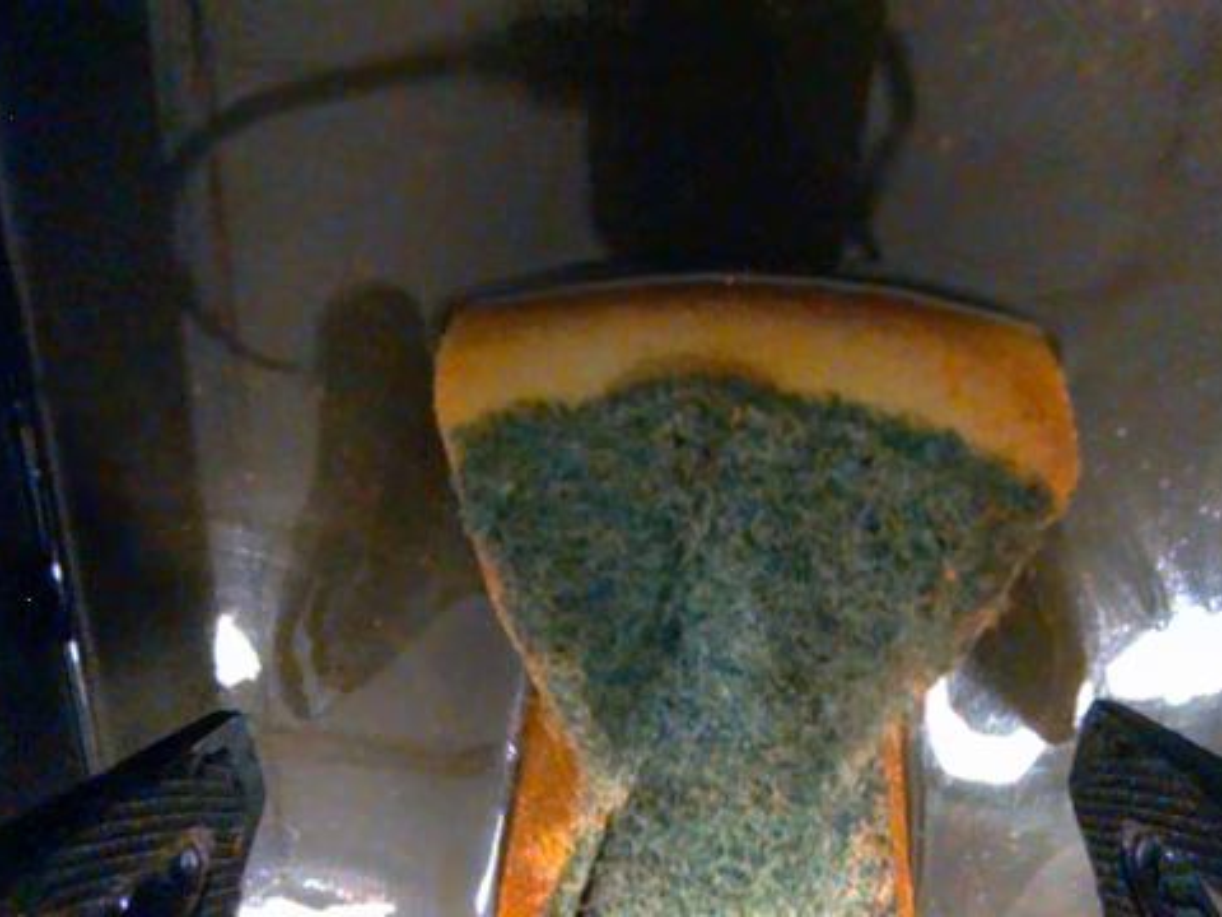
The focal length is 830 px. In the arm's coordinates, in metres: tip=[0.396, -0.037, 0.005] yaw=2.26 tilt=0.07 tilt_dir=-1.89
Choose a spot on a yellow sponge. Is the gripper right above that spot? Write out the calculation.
Yellow sponge: pixel (731, 587)
Where the gripper would land: (665, 674)
Error right in the picture ≈ 0.007 m
Error up in the picture ≈ 0.028 m
Picture right, in the arm's axes = (cos(yaw), sin(yaw)) = (cos(2.26), sin(2.26)) = (-0.636, 0.772)
Picture up, in the arm's axes = (-sin(yaw), cos(yaw)) = (-0.772, -0.636)
Move = error right × picture right + error up × picture up = 0.007 × (-0.636, 0.772) + 0.028 × (-0.772, -0.636) = (-0.026, -0.012) m
Goal = tip + move = (0.396, -0.037) + (-0.026, -0.012) = (0.370, -0.049) m
Distance to move = √((-0.026)² + (-0.012)²) = 0.029 m
Lined up (within 0.02 m)? 0.029 ≥ 0.02, so no
